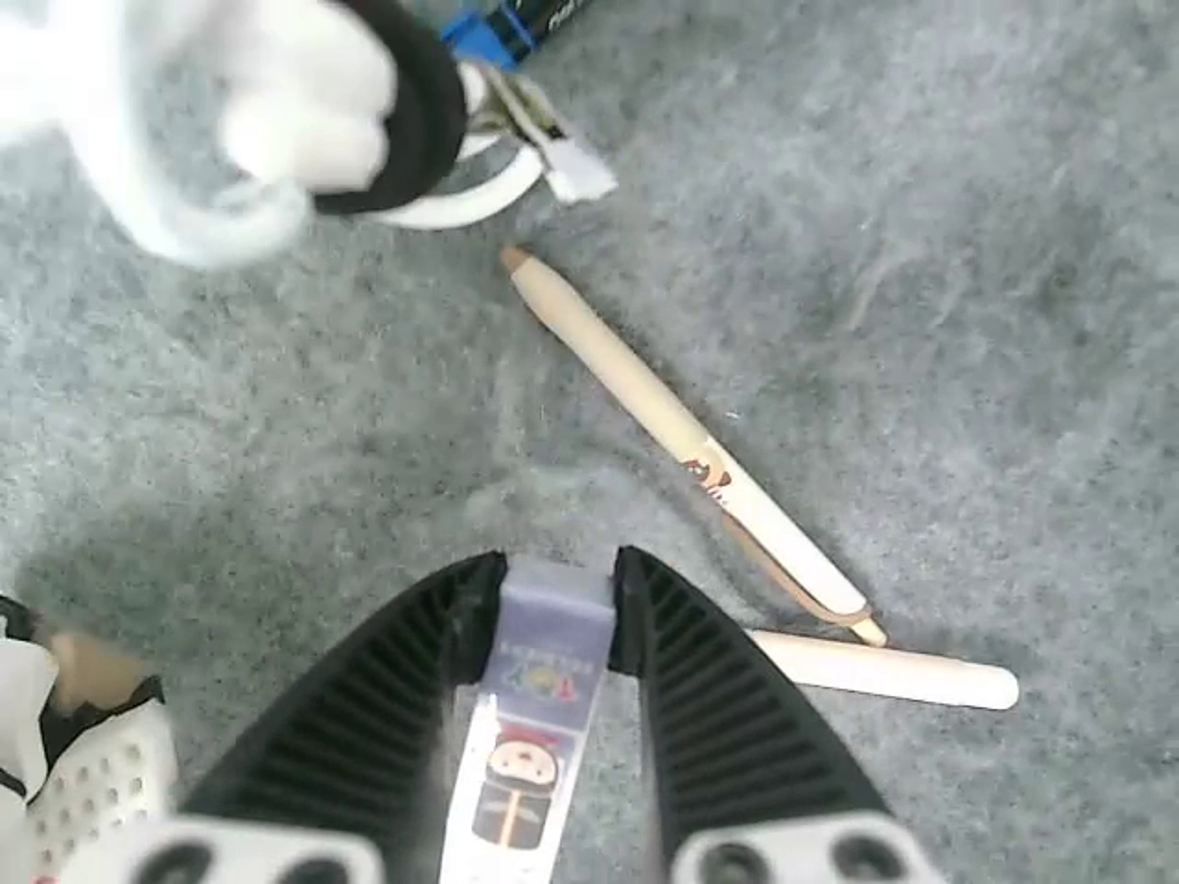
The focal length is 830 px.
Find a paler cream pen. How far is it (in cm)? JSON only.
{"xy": [883, 671], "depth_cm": 22.6}
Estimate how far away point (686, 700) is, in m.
0.100
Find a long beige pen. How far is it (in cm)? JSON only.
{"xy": [664, 424], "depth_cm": 21.2}
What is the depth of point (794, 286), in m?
0.205
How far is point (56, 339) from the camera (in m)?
0.214
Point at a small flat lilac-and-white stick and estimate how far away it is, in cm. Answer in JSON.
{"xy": [525, 737], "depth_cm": 12.3}
